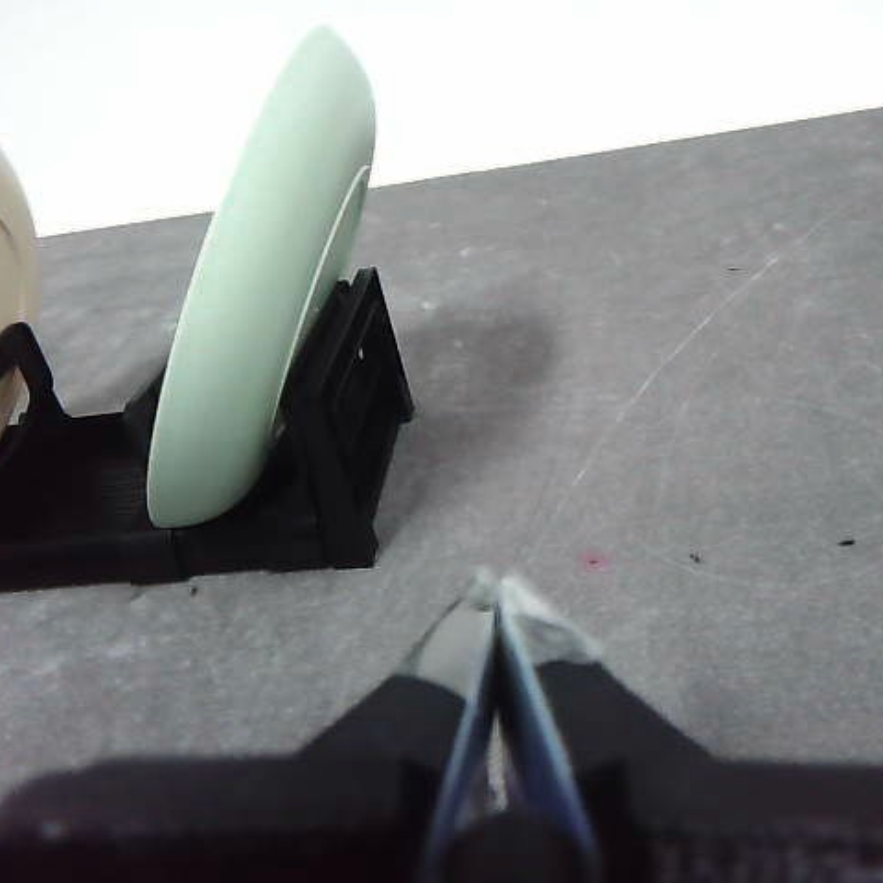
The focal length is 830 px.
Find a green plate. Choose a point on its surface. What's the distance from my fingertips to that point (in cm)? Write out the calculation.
Where the fingertips would meet: at (497, 599), depth ≈ 13.4 cm
Green plate: at (276, 247), depth ≈ 24.3 cm
Ahead = object depth - fingertip depth = 24.3 - 13.4 = 10.9 cm
Right of the fingertips ≈ -6.5 cm
Down from the fingertips ≈ -8.2 cm
Total distance = √(ahead² + right² + down²) = √(10.9² + (-6.5)² + (-8.2)²) = 15.1 cm
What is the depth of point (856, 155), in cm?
61.6
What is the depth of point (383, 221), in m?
0.68
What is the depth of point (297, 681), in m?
0.28
